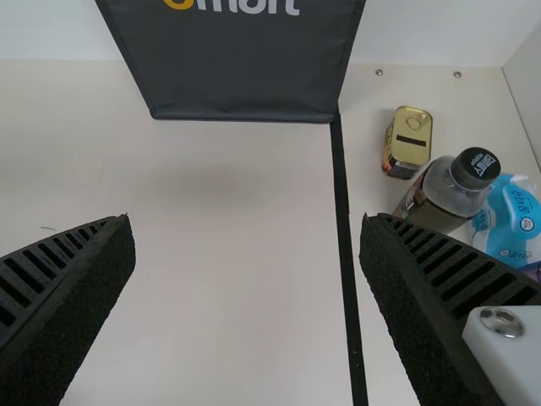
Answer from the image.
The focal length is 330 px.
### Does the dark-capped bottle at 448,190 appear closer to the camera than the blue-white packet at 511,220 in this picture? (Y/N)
Y

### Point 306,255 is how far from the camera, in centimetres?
45.1 centimetres

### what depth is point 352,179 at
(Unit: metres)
0.501 metres

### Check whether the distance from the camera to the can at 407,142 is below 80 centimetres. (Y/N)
Y

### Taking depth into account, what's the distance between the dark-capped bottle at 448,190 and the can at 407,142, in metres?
0.152 metres

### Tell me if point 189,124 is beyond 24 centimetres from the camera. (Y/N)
Y

